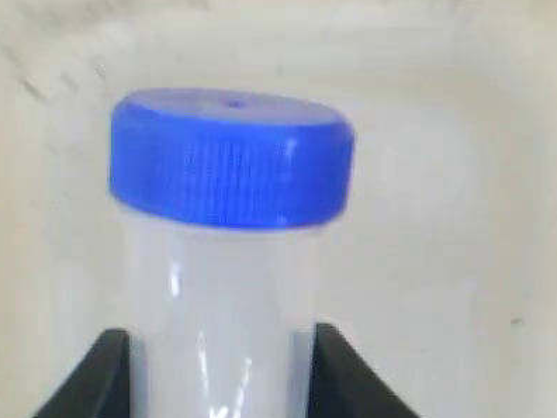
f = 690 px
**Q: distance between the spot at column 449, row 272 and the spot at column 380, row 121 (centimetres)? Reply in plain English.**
About 4.3cm apart.

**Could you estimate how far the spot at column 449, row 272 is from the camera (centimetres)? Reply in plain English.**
It's roughly 18.5cm from the lens.

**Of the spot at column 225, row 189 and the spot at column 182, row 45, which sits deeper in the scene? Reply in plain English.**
the spot at column 182, row 45

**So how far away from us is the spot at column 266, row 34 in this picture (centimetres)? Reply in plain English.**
I'd say 17.8cm.

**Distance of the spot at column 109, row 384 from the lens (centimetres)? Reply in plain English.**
9.3cm or so.

